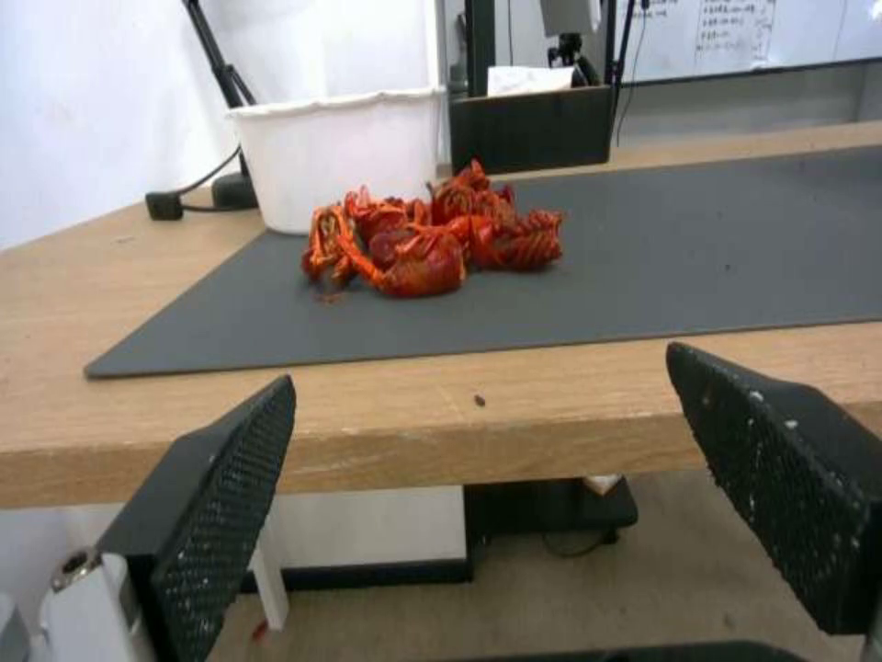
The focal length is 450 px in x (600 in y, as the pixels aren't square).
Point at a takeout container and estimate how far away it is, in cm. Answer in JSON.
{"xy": [313, 150], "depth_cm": 39.5}
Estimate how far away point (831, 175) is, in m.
0.440
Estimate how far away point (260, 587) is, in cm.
100.6
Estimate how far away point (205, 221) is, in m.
0.555
